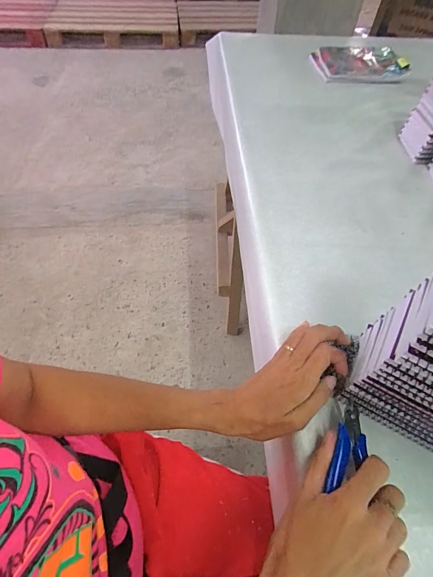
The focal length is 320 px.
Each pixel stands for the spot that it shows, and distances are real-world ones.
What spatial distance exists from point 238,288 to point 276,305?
728 mm

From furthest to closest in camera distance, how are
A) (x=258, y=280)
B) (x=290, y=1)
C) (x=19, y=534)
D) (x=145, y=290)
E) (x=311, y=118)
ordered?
(x=145, y=290) → (x=290, y=1) → (x=311, y=118) → (x=258, y=280) → (x=19, y=534)

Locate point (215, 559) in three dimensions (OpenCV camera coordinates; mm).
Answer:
(-1, 355, 419)

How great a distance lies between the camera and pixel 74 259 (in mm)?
1428

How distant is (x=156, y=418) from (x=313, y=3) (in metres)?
1.12

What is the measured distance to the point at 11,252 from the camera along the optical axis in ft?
4.76

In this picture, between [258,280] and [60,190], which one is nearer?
[258,280]

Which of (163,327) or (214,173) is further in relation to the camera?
(214,173)

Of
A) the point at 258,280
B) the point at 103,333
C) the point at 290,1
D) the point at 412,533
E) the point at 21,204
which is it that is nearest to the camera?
the point at 412,533

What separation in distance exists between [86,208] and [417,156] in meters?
1.47

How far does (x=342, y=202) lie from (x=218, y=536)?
0.53 m

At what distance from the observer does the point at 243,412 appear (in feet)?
1.09

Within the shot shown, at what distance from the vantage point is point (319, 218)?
20.27 inches

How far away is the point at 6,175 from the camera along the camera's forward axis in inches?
67.05

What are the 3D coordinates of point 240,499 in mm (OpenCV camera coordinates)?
(35, 305, 462)

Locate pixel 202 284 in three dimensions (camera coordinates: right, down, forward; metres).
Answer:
(-0.061, -0.019, 1.398)

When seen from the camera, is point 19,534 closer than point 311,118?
Yes

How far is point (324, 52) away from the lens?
780 millimetres

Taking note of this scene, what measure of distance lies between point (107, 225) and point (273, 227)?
1.24m

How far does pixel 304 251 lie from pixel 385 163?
0.29 meters

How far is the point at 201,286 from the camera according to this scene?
1.39 m

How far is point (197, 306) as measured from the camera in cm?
134.0

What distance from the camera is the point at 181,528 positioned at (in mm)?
422
